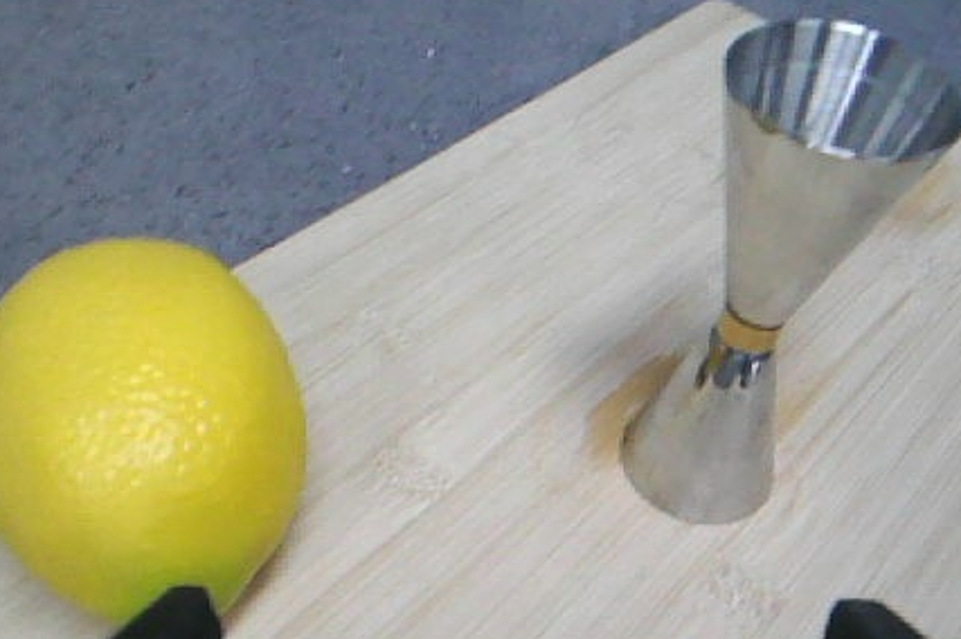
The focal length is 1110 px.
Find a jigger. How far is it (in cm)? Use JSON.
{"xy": [838, 118], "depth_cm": 23.2}
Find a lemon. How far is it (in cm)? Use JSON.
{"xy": [133, 399], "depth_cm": 20.8}
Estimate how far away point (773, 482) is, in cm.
29.5
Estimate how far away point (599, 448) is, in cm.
29.4
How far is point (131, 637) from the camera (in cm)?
9.9
